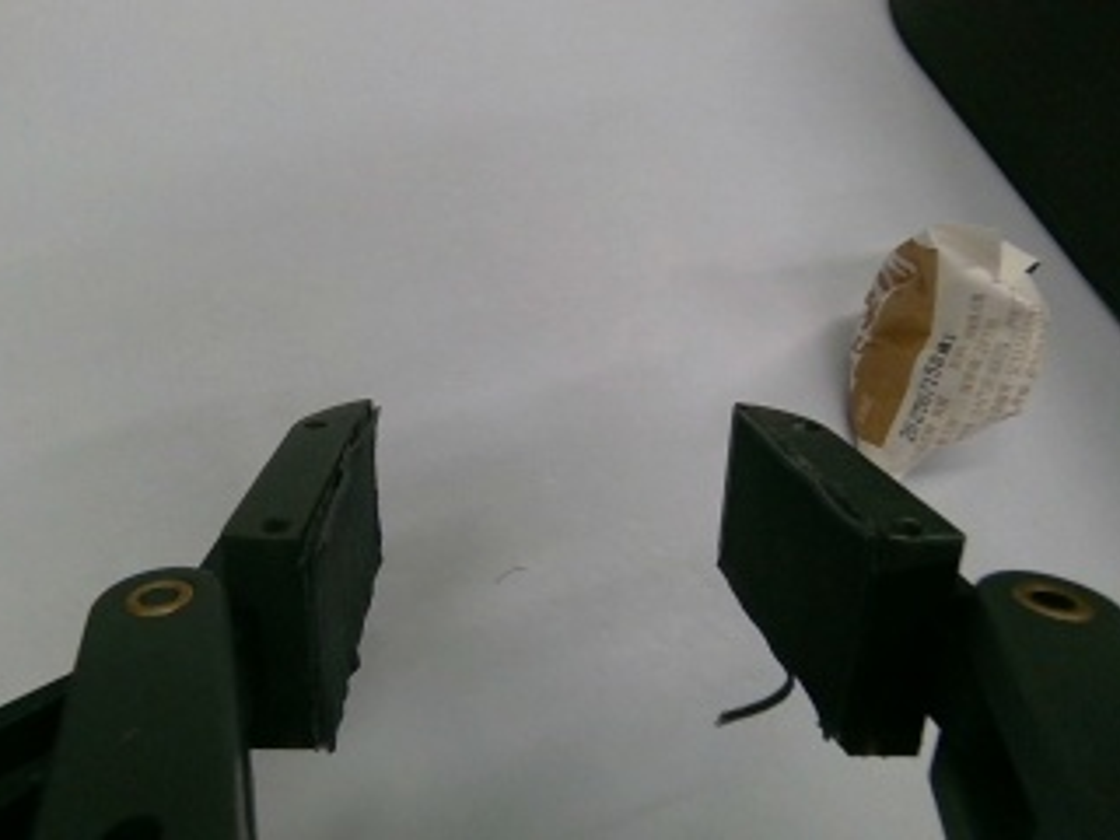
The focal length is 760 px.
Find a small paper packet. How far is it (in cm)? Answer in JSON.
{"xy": [946, 348], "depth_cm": 13.2}
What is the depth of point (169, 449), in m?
0.136
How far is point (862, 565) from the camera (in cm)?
6.9
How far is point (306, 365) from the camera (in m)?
0.144
